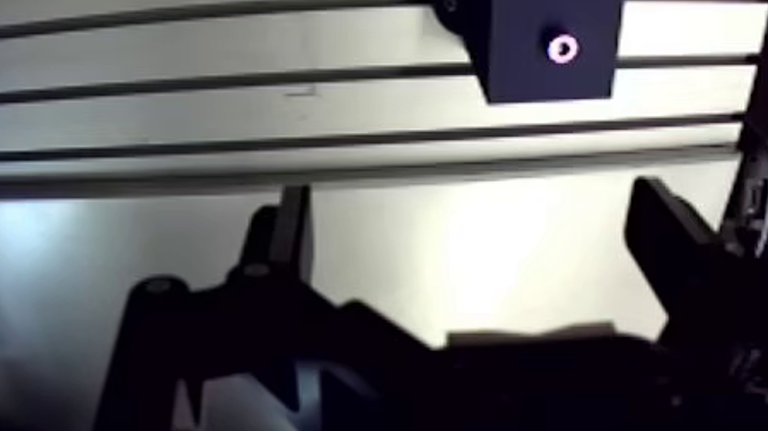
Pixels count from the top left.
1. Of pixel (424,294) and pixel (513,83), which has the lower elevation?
Pixel (424,294).
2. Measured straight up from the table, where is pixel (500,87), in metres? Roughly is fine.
Approximately 0.07m.
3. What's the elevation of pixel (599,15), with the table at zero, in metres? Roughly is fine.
Approximately 0.07m.
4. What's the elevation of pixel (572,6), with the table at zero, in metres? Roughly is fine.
Approximately 0.07m.
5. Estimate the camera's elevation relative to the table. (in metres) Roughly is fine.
Approximately 0.38m.
